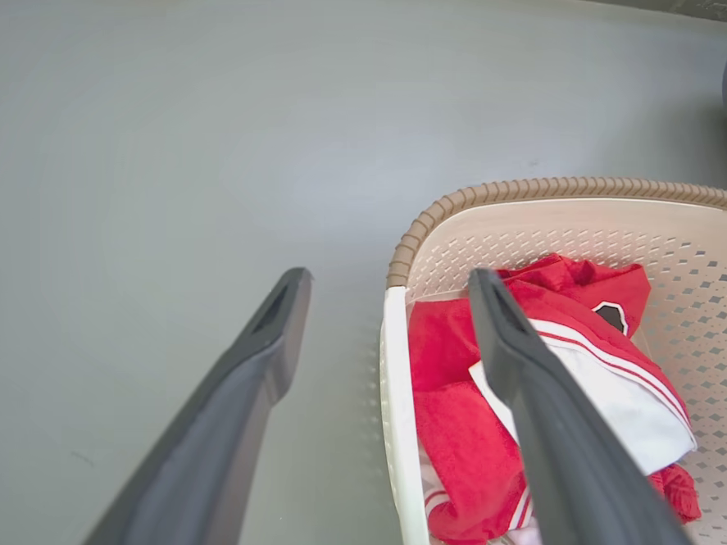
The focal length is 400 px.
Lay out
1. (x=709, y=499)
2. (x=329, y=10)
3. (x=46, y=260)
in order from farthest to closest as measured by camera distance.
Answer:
(x=329, y=10)
(x=46, y=260)
(x=709, y=499)

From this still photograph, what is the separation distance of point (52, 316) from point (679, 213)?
44.1 cm

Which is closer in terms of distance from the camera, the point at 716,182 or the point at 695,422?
the point at 695,422

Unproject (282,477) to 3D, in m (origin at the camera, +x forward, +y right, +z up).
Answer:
(0.287, -0.057, -0.144)

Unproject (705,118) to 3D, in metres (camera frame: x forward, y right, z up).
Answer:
(0.482, 0.438, 0.197)

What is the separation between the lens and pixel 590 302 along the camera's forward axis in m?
0.28

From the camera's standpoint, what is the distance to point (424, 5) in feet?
1.48

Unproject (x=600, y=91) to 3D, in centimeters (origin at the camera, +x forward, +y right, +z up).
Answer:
(46.3, 28.5, 21.8)

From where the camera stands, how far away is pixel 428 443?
0.766 ft

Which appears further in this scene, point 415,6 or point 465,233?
point 415,6

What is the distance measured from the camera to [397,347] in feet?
0.54

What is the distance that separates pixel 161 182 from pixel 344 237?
15.9 centimetres

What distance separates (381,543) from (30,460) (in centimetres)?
24.1

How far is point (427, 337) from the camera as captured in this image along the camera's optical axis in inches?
10.56

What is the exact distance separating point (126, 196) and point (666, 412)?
0.42 metres

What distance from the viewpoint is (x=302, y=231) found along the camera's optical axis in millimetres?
344

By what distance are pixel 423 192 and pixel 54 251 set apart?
12.00 inches

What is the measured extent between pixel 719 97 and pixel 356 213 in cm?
53.4

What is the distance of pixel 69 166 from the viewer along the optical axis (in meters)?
0.32

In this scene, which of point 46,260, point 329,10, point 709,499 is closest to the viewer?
point 709,499

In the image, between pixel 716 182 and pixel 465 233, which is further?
pixel 716 182

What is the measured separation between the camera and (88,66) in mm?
352

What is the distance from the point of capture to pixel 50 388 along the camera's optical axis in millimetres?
277
